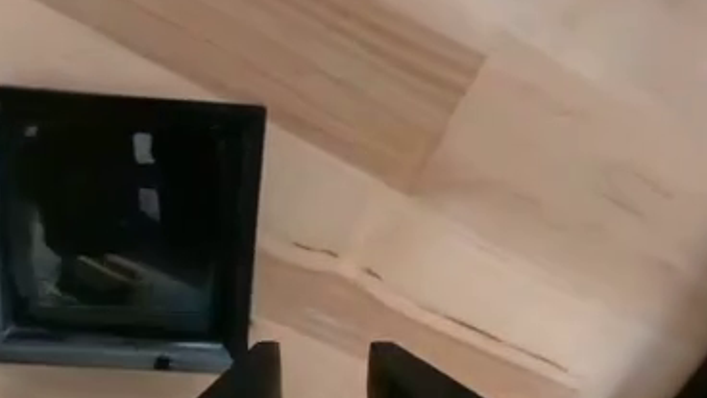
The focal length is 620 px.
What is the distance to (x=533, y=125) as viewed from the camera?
0.157 metres

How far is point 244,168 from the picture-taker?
143 mm

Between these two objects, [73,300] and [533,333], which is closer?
[73,300]

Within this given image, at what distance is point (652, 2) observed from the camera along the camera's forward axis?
15.6cm

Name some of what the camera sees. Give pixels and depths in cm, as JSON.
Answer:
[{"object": "small square plate", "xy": [110, 229], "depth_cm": 13.9}]

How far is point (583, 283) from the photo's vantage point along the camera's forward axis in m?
0.170

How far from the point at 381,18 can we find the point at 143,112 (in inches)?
2.24

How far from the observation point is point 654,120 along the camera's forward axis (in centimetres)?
16.3

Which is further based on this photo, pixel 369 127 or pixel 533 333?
pixel 533 333

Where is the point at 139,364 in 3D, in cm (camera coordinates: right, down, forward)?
(-5.4, 4.1, 14.7)

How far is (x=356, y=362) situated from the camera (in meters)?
0.162

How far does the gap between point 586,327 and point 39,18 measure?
0.155 meters

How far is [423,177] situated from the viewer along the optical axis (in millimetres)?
154

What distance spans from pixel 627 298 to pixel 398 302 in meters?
0.062

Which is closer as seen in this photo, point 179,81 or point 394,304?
point 179,81

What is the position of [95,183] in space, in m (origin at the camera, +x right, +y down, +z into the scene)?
(-0.059, -0.004, 0.136)

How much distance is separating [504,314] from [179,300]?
0.277ft

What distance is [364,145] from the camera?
0.150 meters
